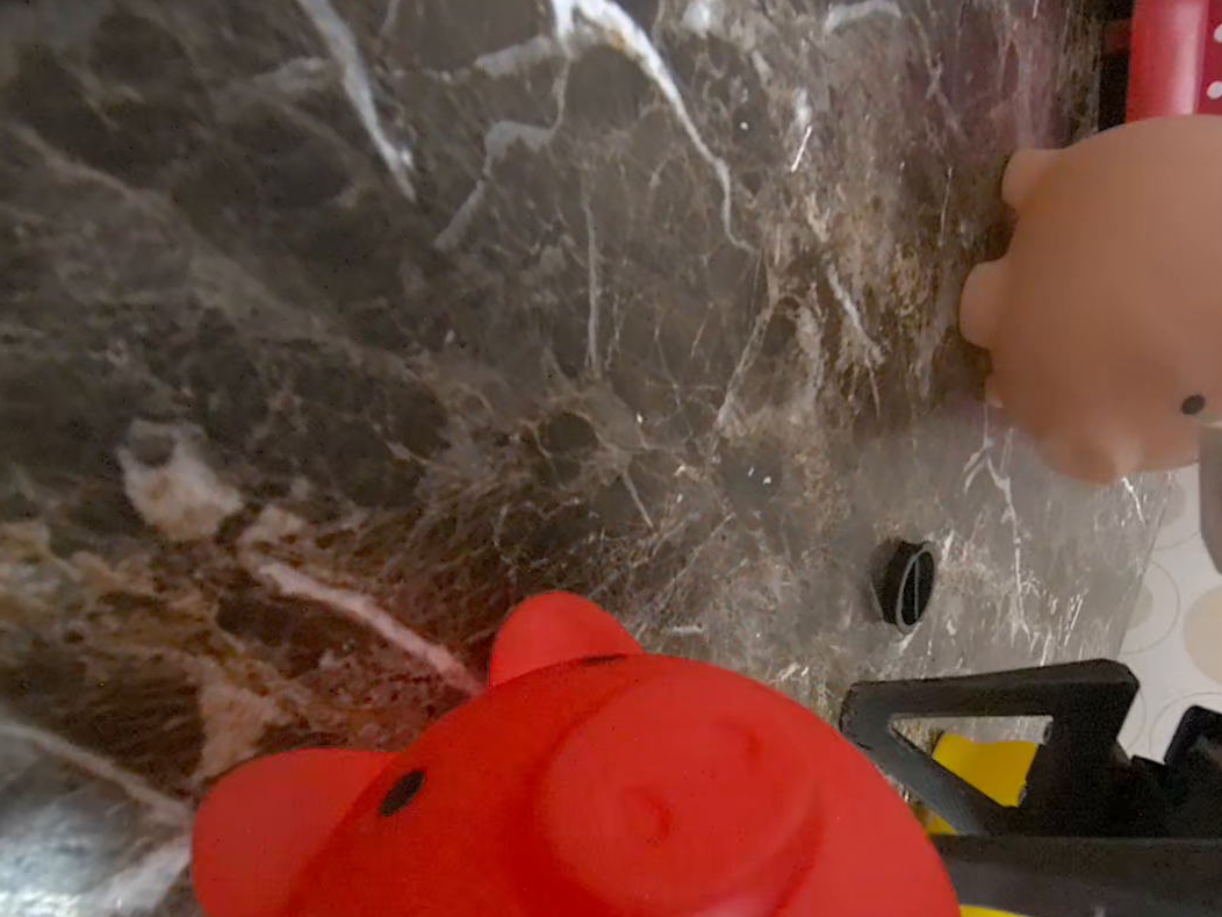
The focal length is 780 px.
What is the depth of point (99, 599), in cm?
10.5
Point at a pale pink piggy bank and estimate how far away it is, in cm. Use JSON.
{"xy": [1154, 312], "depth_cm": 24.8}
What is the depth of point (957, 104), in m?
0.26
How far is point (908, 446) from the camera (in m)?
0.29
